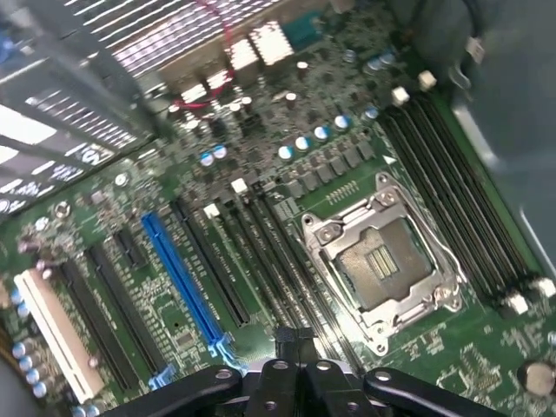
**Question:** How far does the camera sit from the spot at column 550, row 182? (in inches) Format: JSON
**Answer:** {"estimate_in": 7.2}

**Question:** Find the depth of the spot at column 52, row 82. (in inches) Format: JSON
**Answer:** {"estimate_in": 4.9}

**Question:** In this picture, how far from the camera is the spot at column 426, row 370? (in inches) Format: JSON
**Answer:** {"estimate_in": 8.6}

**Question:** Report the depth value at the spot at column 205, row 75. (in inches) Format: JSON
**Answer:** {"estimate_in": 8.2}

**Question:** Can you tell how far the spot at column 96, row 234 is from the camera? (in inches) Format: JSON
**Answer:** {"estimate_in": 8.6}

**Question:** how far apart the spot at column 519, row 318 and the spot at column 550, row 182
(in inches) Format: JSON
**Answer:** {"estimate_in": 3.7}

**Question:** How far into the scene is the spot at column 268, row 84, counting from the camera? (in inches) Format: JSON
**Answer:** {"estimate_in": 8.8}

